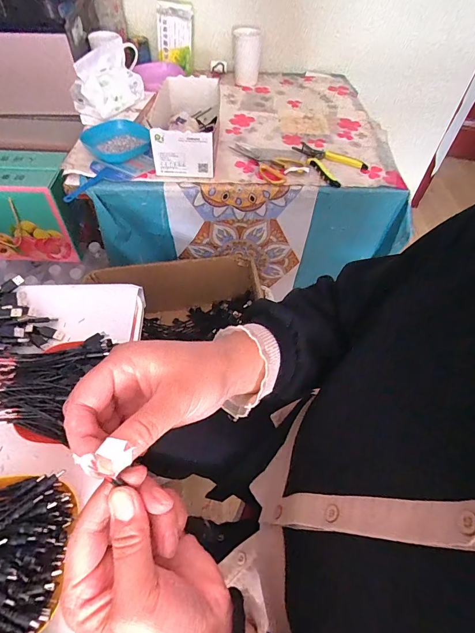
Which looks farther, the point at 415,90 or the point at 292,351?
the point at 415,90

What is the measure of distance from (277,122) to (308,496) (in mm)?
864

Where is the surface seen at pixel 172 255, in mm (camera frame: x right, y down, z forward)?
(-167, -158, 901)

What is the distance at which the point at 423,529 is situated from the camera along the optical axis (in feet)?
0.681

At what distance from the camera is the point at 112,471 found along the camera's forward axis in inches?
7.60

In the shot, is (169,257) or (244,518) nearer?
(244,518)

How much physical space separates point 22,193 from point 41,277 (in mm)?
247

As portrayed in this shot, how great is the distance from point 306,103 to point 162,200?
1.733 ft

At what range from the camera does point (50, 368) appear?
16.35 inches

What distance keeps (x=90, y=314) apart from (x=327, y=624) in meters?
0.472

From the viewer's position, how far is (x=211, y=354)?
0.256 m

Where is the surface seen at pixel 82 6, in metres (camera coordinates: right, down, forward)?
(-0.379, -0.757, 0.853)

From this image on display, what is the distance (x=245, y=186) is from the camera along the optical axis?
72.7cm

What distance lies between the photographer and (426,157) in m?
1.381

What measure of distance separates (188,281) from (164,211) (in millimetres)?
205

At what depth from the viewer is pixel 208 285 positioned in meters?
0.927

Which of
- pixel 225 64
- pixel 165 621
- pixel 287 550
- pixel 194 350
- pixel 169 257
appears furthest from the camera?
pixel 225 64

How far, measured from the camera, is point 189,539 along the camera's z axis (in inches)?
9.29

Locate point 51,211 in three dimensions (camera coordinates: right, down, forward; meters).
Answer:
(-0.452, -0.254, 0.849)

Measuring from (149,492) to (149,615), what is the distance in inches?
2.21

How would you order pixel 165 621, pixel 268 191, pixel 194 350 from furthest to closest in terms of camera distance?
pixel 268 191 > pixel 194 350 > pixel 165 621

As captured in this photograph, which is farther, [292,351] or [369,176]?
[369,176]

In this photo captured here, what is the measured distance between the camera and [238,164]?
30.09 inches
